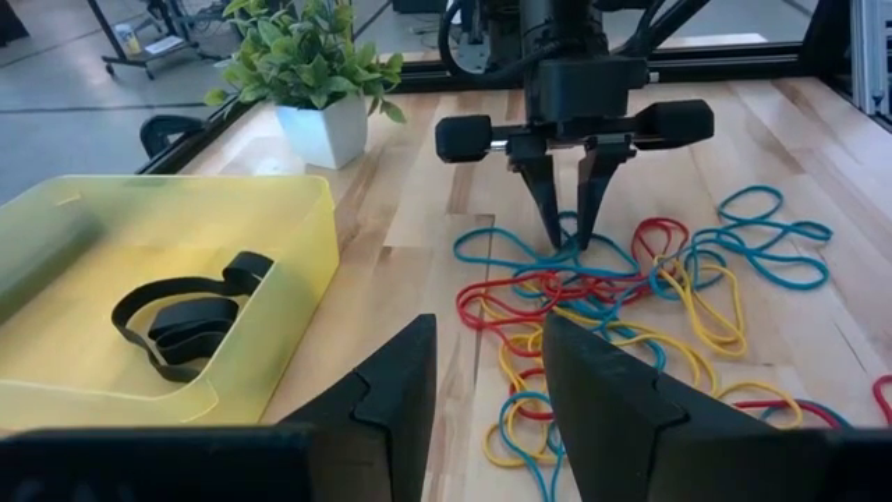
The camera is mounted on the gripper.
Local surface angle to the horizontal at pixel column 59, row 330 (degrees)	1
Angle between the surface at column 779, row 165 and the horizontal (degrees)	0
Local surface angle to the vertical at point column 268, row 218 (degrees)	2
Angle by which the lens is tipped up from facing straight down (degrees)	50
